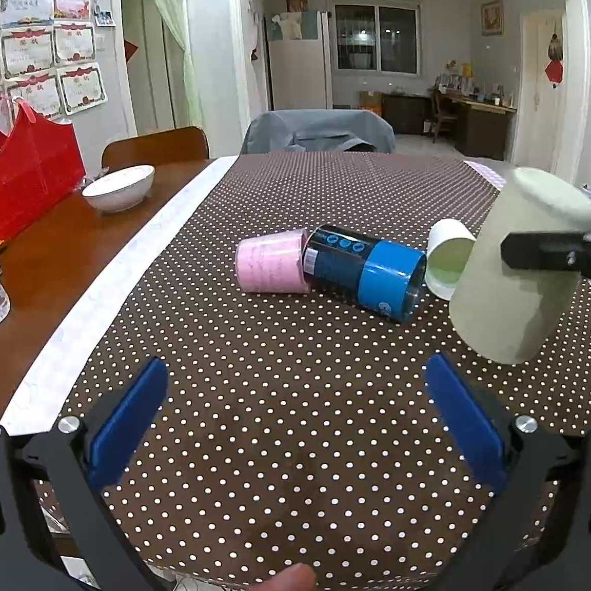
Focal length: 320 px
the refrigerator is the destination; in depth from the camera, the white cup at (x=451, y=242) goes farther
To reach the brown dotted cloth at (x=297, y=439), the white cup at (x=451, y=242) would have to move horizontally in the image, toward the left.
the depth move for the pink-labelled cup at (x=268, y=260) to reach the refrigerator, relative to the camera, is farther
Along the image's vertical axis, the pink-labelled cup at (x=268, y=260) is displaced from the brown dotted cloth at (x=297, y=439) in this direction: up.
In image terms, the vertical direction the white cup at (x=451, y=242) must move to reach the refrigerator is up.
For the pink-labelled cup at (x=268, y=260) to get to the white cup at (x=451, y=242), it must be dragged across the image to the right.
